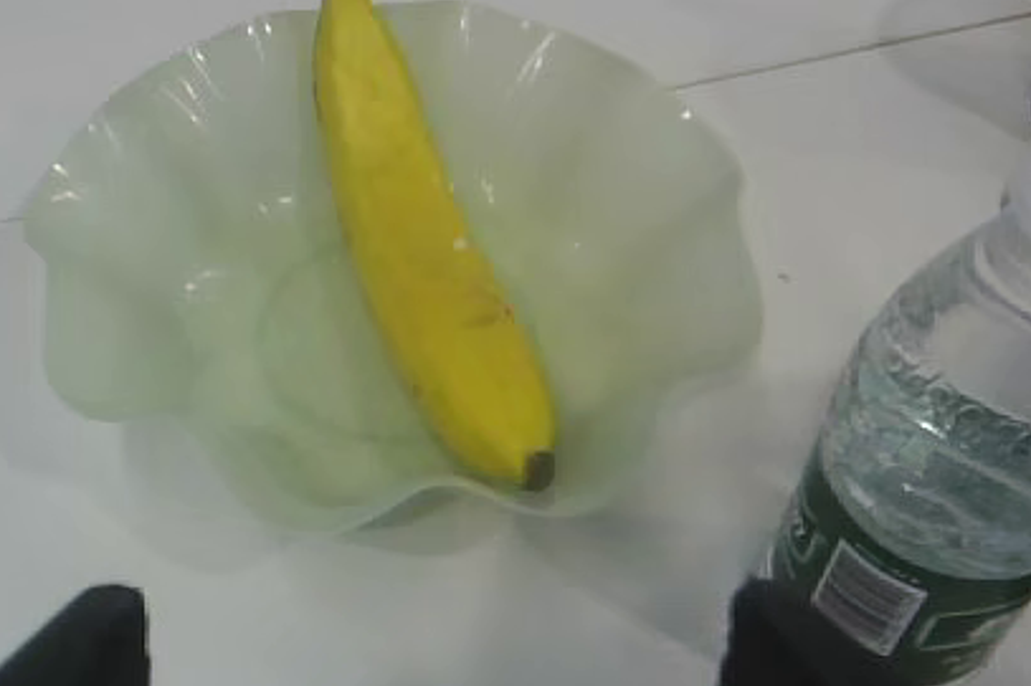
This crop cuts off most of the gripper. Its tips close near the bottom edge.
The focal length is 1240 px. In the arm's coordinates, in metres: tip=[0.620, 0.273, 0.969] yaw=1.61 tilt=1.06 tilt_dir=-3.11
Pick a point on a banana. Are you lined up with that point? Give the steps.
Banana: at (426, 272)
Spot straight below the gripper: below the image
Gap right in the image: about 0.002 m
Gap up in the image: about 0.207 m
Image right, in the arm's axes = (cos(yaw), sin(yaw)) = (cos(1.61), sin(1.61)) = (-0.039, 0.999)
Image up, in the arm's axes = (-sin(yaw), cos(yaw)) = (-0.999, -0.039)
Move = gap right * image right + gap up * image up = 0.002 * (-0.039, 0.999) + 0.207 * (-0.999, -0.039) = (-0.207, -0.006) m
Target = tip + move = (0.620, 0.273) + (-0.207, -0.006) = (0.413, 0.267) m
Length of the move = sqrt((-0.207)^2 + (-0.006)^2) = 0.207 m
Lined up (within 0.02 m)? 0.207 >= 0.02, so no
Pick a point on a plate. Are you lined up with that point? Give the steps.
Plate: at (138, 234)
Spot straight below the gripper: below the image
Gap right in the image: about -0.090 m
Gap up in the image: about 0.229 m
Image right, in the arm's axes = (cos(yaw), sin(yaw)) = (cos(1.61), sin(1.61)) = (-0.039, 0.999)
Image up, in the arm's axes = (-sin(yaw), cos(yaw)) = (-0.999, -0.039)
Move = gap right * image right + gap up * image up = -0.090 * (-0.039, 0.999) + 0.229 * (-0.999, -0.039) = (-0.225, -0.099) m
Target = tip + move = (0.620, 0.273) + (-0.225, -0.099) = (0.395, 0.174) m
Length of the move = sqrt((-0.225)^2 + (-0.099)^2) = 0.246 m
Lined up (within 0.02 m)? 0.246 >= 0.02, so no
